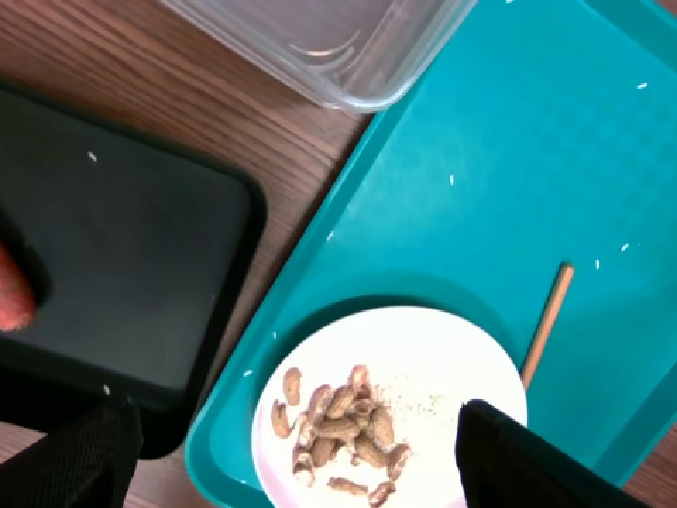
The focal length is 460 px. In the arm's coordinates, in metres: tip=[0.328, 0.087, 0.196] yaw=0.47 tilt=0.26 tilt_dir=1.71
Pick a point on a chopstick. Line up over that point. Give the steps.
Chopstick: pixel (567, 273)
Where the gripper would land: (271, 243)
Gap right in the image ≈ 0.197 m
Gap up in the image ≈ -0.020 m
Image right, in the arm's axes = (cos(yaw), sin(yaw)) = (cos(0.47), sin(0.47)) = (0.892, 0.453)
Image up, in the arm's axes = (-sin(yaw), cos(yaw)) = (-0.453, 0.892)
Move = gap right * image right + gap up * image up = 0.197 * (0.892, 0.453) + (-0.020) * (-0.453, 0.892) = (0.185, 0.071) m
Goal = tip + move = (0.328, 0.087) + (0.185, 0.071) = (0.513, 0.158) m
Distance to move = sqrt(0.185^2 + 0.071^2) = 0.198 m
Already lined up (within 0.02 m)? 0.198 >= 0.02, so no
